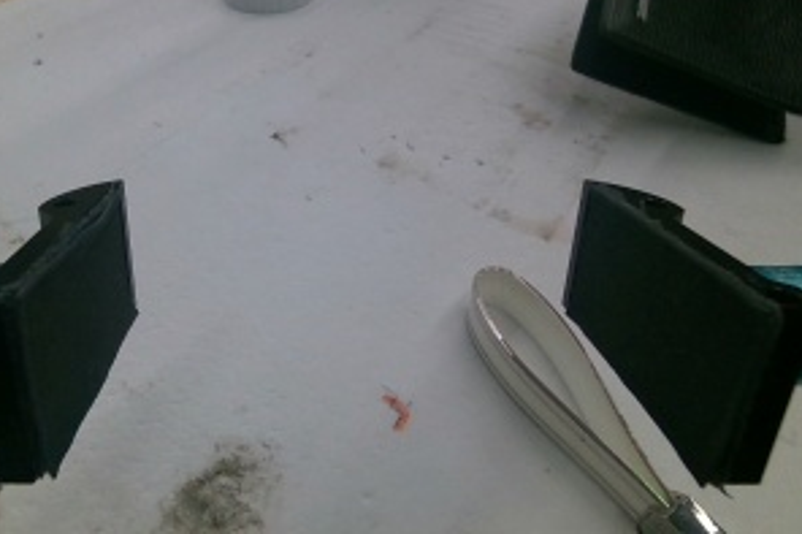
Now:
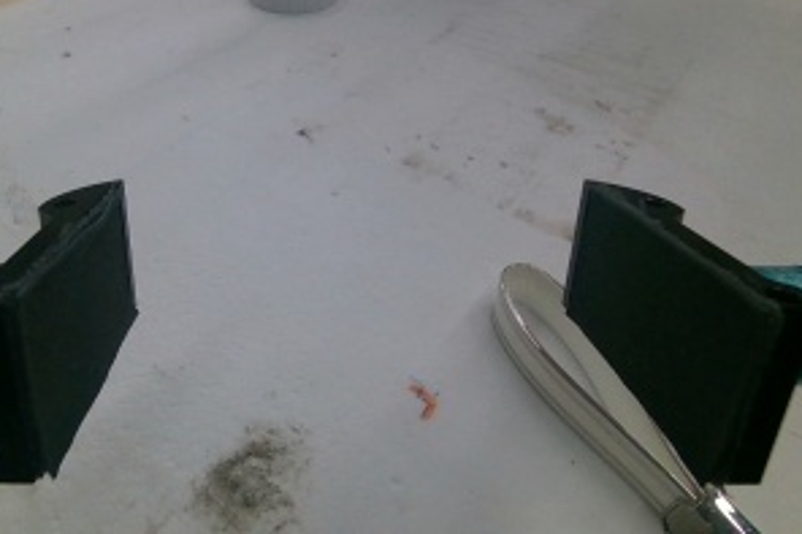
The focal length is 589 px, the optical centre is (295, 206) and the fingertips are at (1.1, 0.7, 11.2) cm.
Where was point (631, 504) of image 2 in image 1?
[608, 512]
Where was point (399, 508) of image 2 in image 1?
[371, 523]
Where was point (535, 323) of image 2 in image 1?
[510, 329]
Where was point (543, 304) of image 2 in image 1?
[518, 309]
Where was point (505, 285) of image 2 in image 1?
[477, 290]
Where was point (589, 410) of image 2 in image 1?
[562, 417]
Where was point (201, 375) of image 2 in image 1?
[171, 391]
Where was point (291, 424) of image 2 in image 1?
[261, 439]
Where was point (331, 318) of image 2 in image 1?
[304, 328]
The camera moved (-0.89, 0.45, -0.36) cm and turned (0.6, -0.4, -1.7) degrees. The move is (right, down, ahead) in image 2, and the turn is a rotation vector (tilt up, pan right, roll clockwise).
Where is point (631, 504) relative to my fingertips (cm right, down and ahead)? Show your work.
Same point in image 1: (608, 512)
Lens distortion: small
With the camera's turn undone = (608, 512) rotated by (-0.6, 0.4, 1.7) degrees = (606, 530)
Disparity in y = 530 - 504 = 26 px
Pixels from centre = 530 - 206 = 324 px
Depth = (focal length · move down - pixels from centre · move ahead) / disparity = (589 · 0.45 - 324 · (-0.36)) / 26 = (265.05 - (-116.64)) / 26 = 381.69 / 26 = 14.7 cm
Right of the camera = (x - centre x) · depth / focal length = (631 - 295) · 14.7 / 589 = 8.4 cm
Down from the camera = (y - centre y) · depth / focal length = (504 - 206) · 14.7 / 589 = 7.4 cm
Offset = (right, down, depth) - fingertips = (8.4, 7.4, 14.7) - (1.1, 0.7, 11.2) = (7.3, 6.7, 3.5) cm
Between the fingers? no
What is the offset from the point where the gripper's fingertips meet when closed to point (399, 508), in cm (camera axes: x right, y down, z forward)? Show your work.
Same point in image 1: (371, 523)
Lens distortion: small
With the camera's turn undone = (371, 523) rotated by (-0.6, 0.4, 1.7) degrees = (366, 533)
Disparity in x = 366 - 399 = -33 px
Pixels from centre = 366 - 295 = 71 px
Depth = (focal length · move right - pixels from centre · move ahead) / disparity = (589 · (-0.89) - 71 · (-0.36)) / (-33) = (-524.21 - (-25.56)) / (-33) = -498.65 / (-33) = 15.1 cm
Right of the camera = (x - centre x) · depth / focal length = (399 - 295) · 15.1 / 589 = 2.7 cm
Down from the camera = (y - centre y) · depth / focal length = (508 - 206) · 15.1 / 589 = 7.7 cm
Offset = (right, down, depth) - fingertips = (2.7, 7.7, 15.1) - (1.1, 0.7, 11.2) = (1.6, 7.0, 3.9) cm
Between the fingers? no
